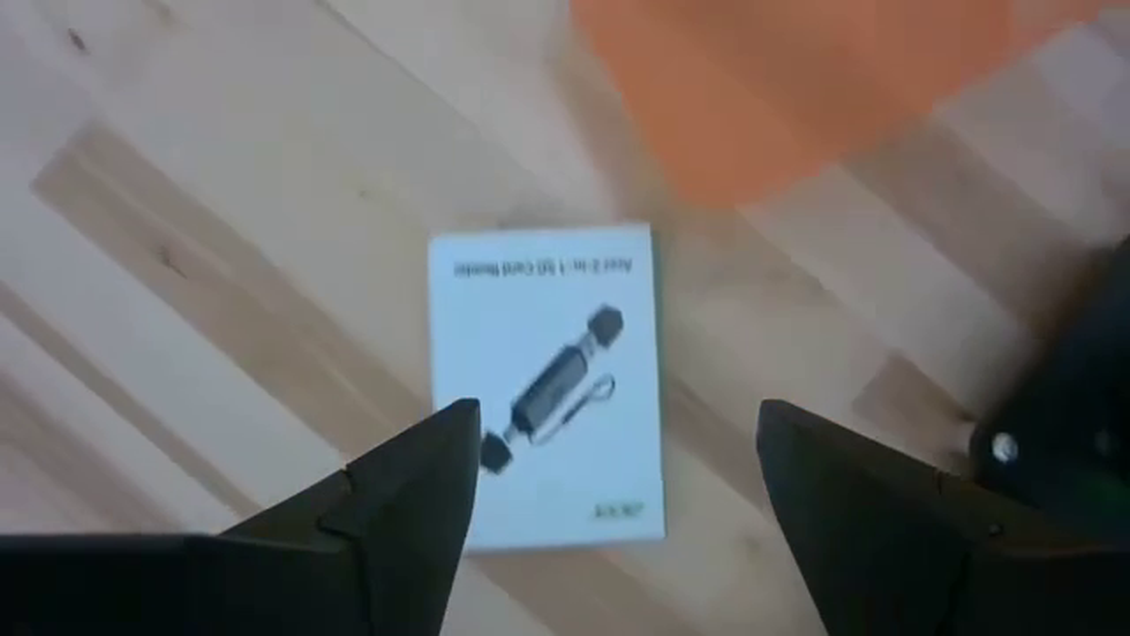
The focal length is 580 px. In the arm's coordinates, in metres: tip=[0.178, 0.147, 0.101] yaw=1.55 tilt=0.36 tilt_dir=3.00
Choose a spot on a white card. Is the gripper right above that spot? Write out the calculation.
White card: at (548, 380)
Where the gripper would land: (583, 369)
Gap right in the picture: about -0.014 m
Gap up in the picture: about -0.004 m
Picture right, in the arm's axes = (cos(yaw), sin(yaw)) = (cos(1.55), sin(1.55)) = (0.021, 1.000)
Picture up, in the arm's axes = (-sin(yaw), cos(yaw)) = (-1.000, 0.021)
Move = gap right * picture right + gap up * picture up = -0.014 * (0.021, 1.000) + (-0.004) * (-1.000, 0.021) = (0.004, -0.014) m
New position = tip + move = (0.178, 0.147) + (0.004, -0.014) = (0.182, 0.133) m
Distance to move = sqrt(0.004^2 + (-0.014)^2) = 0.015 m
Lined up (within 0.02 m)? 0.015 < 0.02, so yes
